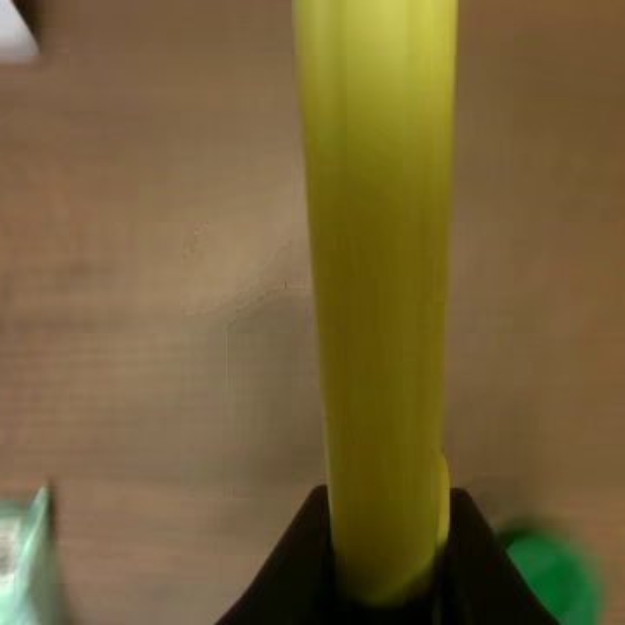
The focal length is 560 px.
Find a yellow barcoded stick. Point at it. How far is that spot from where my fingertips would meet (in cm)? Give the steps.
Where the fingertips would meet: at (396, 517), depth ≈ 9.5 cm
Yellow barcoded stick: at (377, 44), depth ≈ 5.0 cm
Ahead = object depth - fingertip depth = 5.0 - 9.5 = -4.5 cm
Right of the fingertips ≈ -0.2 cm
Down from the fingertips ≈ -5.9 cm
Total distance = sqrt(ahead^2 + right^2 + down^2) = sqrt((-4.5)^2 + (-0.2)^2 + (-5.9)^2) = 7.4 cm
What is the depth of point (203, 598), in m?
0.32
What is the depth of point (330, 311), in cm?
6.1
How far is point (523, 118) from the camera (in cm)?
34.4
